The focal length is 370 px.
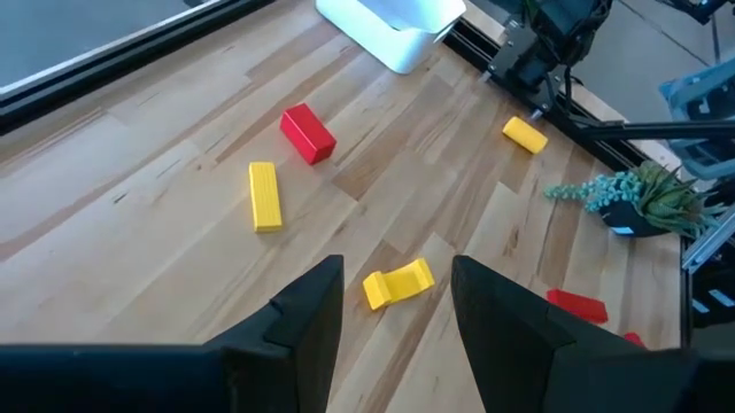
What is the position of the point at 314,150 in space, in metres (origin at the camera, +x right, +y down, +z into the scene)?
(-0.060, -0.064, 0.400)

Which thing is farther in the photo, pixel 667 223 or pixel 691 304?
pixel 691 304

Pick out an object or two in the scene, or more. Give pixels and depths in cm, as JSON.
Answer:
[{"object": "crooked yellow block", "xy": [399, 282], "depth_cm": 37.1}]

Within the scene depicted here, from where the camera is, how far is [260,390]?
0.04 m

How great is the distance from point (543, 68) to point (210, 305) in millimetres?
589

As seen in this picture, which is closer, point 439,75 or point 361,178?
point 361,178

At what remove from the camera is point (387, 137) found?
1.591 feet

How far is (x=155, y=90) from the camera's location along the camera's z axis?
393 mm

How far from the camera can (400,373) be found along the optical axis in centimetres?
34.5

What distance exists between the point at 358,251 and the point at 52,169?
0.935 ft

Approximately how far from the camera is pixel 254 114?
0.43 m

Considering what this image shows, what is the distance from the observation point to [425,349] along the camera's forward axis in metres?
0.36

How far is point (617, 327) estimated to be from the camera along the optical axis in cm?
47.0

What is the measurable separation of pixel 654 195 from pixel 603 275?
0.13 m

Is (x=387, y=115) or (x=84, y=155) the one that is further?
(x=387, y=115)

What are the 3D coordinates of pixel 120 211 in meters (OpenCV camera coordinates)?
(-0.219, 0.001, 0.323)

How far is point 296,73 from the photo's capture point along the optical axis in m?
0.48

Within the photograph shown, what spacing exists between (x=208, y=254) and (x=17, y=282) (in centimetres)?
13.2
